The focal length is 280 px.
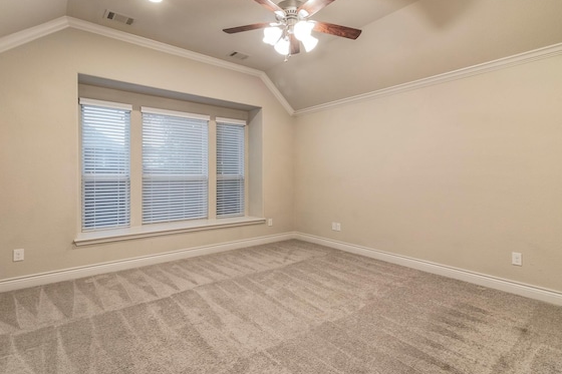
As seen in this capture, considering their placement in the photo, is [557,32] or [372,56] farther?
[372,56]

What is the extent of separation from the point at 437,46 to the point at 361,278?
280cm

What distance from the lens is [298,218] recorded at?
18.2 feet

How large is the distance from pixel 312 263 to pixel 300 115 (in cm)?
287

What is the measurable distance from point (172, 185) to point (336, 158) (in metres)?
2.74

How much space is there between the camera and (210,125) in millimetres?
5000

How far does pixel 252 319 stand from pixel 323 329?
62 centimetres

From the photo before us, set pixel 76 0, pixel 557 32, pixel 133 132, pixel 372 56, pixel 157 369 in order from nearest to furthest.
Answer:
pixel 157 369, pixel 557 32, pixel 76 0, pixel 372 56, pixel 133 132

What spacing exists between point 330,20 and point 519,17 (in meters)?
1.80

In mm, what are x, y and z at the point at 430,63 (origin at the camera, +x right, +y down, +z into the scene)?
(1793, -1478, 3326)

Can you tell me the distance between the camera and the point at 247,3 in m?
2.98

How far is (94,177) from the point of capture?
4012 millimetres

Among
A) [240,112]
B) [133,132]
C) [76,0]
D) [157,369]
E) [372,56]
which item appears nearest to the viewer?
[157,369]

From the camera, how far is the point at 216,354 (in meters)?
1.98

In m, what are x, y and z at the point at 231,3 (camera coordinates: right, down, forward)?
(-0.50, -1.88, 2.98)

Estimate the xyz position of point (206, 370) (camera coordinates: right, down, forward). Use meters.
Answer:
(-0.47, 1.17, 1.82)

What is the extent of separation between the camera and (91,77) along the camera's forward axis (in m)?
3.66

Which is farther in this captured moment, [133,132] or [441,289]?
[133,132]

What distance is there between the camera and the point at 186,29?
3.58m

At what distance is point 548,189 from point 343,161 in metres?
2.61

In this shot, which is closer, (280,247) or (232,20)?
(232,20)

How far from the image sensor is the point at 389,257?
398cm

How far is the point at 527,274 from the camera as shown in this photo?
275 cm
